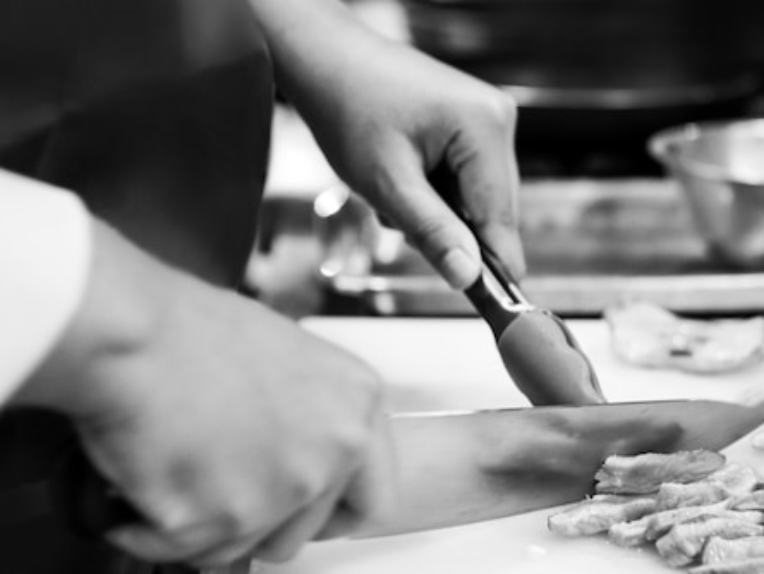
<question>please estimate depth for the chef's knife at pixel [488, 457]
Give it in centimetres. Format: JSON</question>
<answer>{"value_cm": 92.9}</answer>
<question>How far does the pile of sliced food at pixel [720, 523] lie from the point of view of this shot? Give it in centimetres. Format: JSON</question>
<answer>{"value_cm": 91.5}</answer>
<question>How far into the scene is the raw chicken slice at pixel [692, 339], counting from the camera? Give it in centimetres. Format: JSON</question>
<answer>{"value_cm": 113.7}</answer>
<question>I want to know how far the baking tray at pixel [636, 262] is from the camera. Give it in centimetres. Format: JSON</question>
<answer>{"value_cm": 134.4}</answer>
